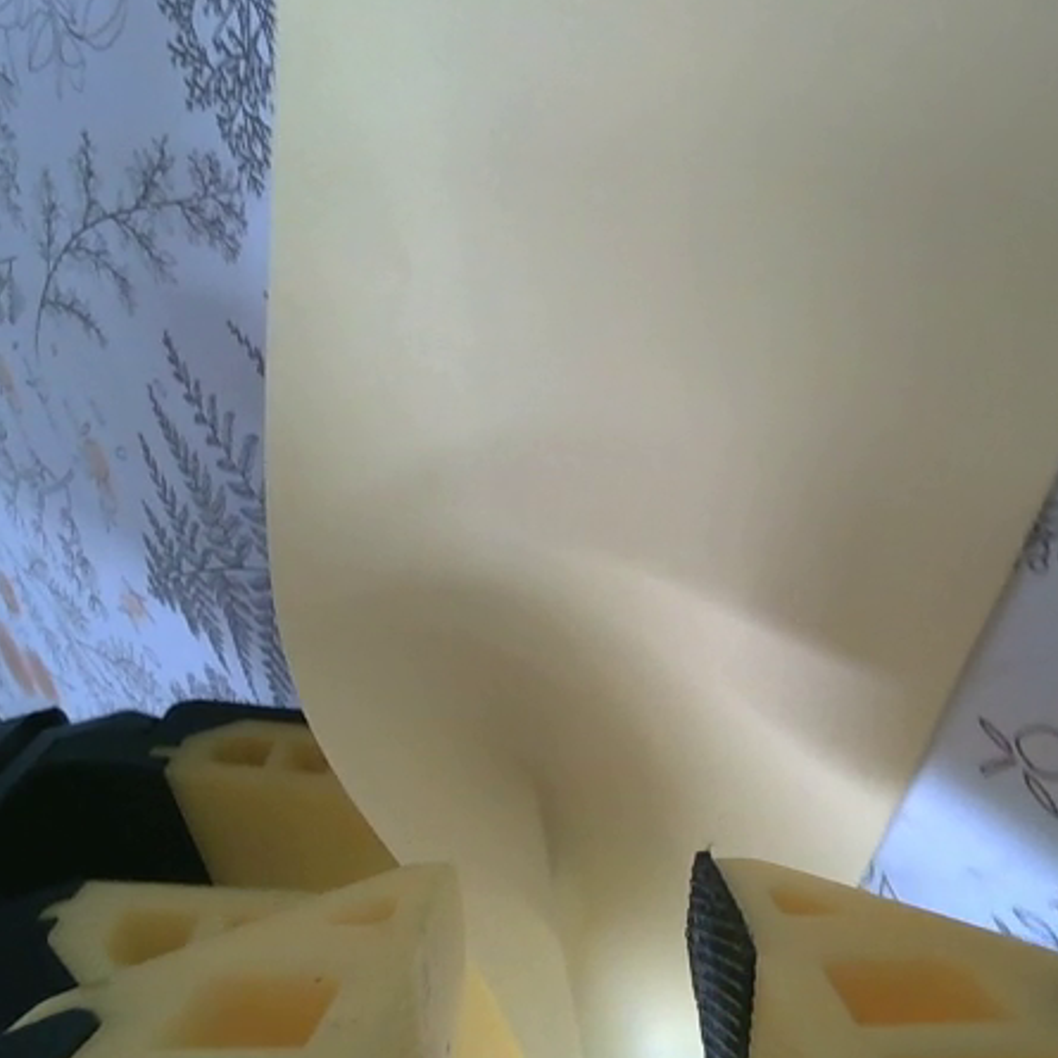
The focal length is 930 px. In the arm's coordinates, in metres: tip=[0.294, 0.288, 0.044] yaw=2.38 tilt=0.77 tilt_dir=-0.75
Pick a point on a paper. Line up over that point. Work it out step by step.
Paper: pixel (700, 303)
Going straight down, the gripper lands at: (764, 748)
Error right in the image: about -0.011 m
Error up in the image: about 0.053 m
Image right, in the arm's axes = (cos(yaw), sin(yaw)) = (cos(2.38), sin(2.38)) = (-0.724, 0.690)
Image up, in the arm's axes = (-sin(yaw), cos(yaw)) = (-0.690, -0.724)
Move = error right * image right + error up * image up = -0.011 * (-0.724, 0.690) + 0.053 * (-0.690, -0.724) = (-0.029, -0.046) m
Target = tip + move = (0.294, 0.288) + (-0.029, -0.046) = (0.265, 0.242) m
Distance to move = sqrt((-0.029)^2 + (-0.046)^2) = 0.054 m
Lined up before moving (within 0.02 m)? 0.054 >= 0.02, so no
